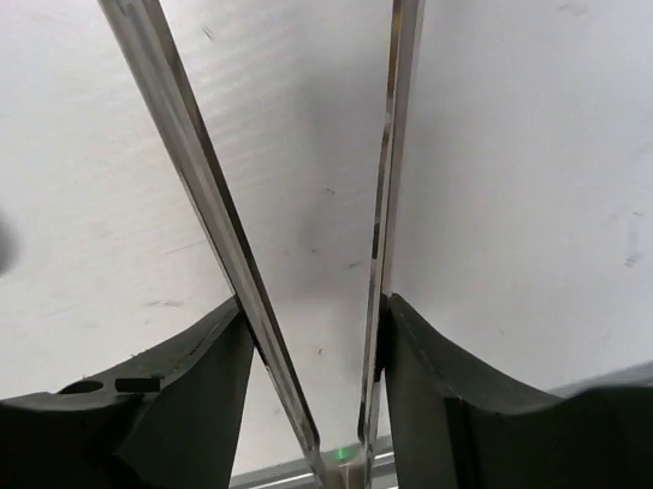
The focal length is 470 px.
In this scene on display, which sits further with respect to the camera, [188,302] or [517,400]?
[188,302]

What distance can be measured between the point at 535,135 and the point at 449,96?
1.47 inches

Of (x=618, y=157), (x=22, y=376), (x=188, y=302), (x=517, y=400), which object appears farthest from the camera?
(x=22, y=376)

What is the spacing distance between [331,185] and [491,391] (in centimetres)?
11.5

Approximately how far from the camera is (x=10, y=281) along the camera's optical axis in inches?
7.58

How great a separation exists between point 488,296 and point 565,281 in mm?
36

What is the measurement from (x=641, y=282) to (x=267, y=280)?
0.571ft

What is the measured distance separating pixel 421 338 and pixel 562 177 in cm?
11.4

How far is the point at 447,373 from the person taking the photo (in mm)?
84

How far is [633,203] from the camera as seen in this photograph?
189mm

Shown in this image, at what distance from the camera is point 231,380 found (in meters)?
0.118

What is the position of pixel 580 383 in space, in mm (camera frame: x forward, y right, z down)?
(258, 143, 78)

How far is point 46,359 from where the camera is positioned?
22.0 centimetres

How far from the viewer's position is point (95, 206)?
0.574 feet

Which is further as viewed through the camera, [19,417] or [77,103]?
[77,103]

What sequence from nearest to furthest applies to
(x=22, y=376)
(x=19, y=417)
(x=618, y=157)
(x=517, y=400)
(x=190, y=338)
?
(x=19, y=417) < (x=517, y=400) < (x=190, y=338) < (x=618, y=157) < (x=22, y=376)

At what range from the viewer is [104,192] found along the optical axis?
17.2 cm

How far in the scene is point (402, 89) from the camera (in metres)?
0.157

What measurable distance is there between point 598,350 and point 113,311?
0.786 feet

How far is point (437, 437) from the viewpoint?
7.1cm

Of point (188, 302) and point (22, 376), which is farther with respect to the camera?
point (22, 376)

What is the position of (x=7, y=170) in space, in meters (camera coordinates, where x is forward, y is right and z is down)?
(0.164, -0.110, -0.026)

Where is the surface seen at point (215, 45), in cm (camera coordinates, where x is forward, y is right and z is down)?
(14.5, -3.4, -6.1)
